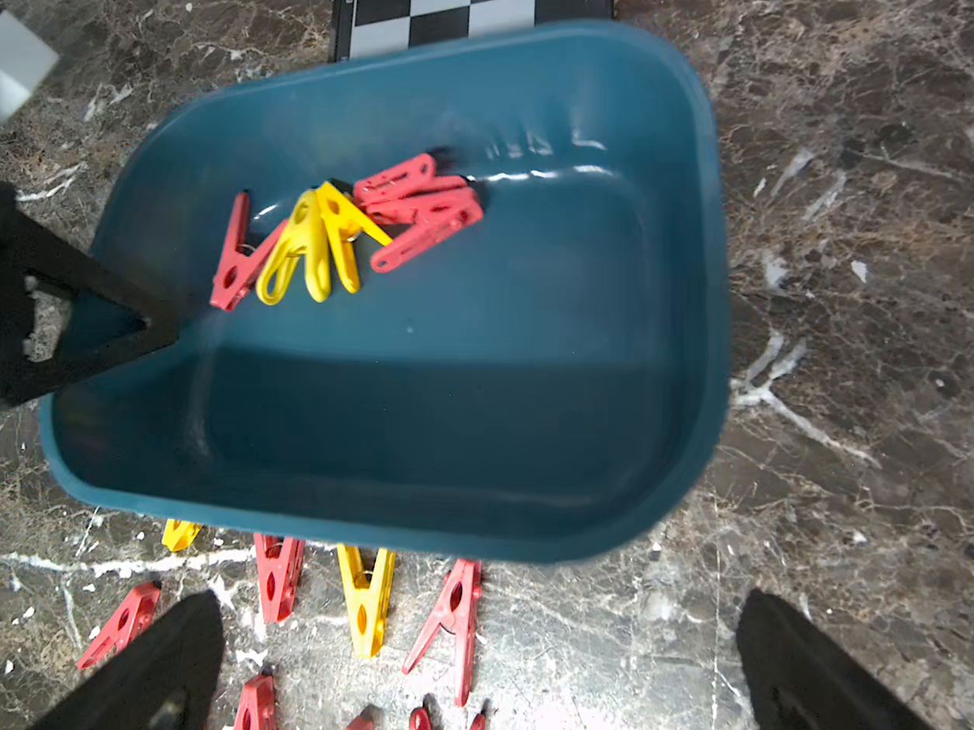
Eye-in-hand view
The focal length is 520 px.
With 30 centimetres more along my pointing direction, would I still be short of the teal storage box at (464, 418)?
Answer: No
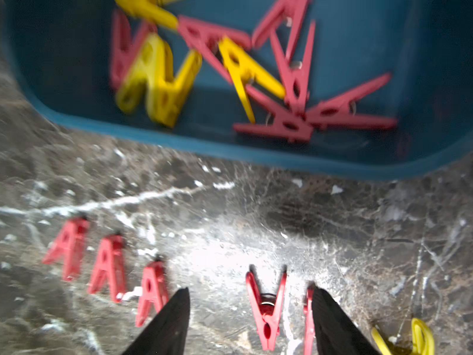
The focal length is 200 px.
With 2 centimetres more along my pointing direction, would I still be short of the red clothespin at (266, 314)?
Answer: Yes
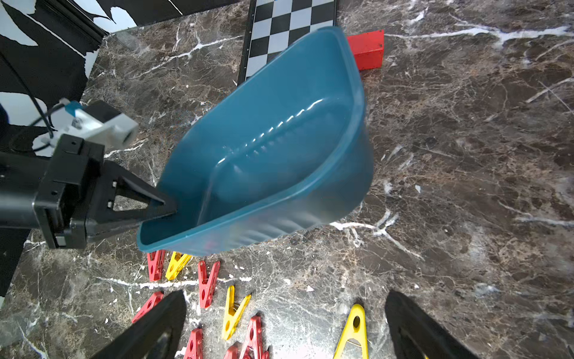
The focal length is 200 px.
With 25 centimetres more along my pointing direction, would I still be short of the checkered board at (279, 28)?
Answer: Yes
